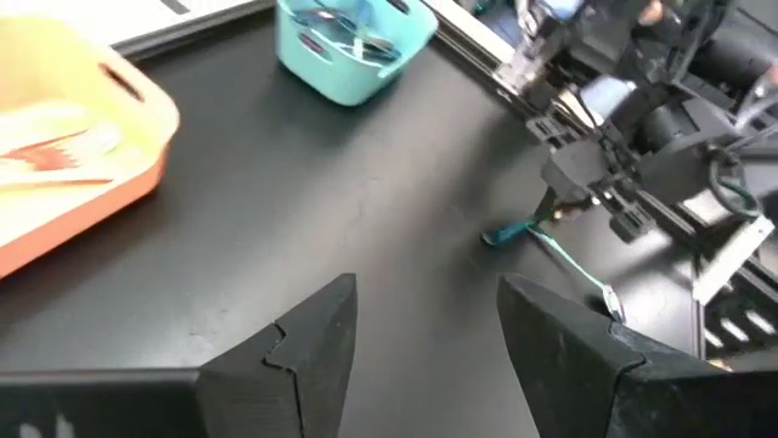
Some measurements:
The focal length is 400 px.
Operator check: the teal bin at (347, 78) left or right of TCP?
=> left
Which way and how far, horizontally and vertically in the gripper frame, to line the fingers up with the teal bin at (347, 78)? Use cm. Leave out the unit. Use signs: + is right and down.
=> (-6.3, -5.7)
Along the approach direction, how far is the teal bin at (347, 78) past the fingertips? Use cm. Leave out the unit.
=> 37.4
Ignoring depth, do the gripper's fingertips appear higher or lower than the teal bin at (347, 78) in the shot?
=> lower
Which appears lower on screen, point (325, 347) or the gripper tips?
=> point (325, 347)
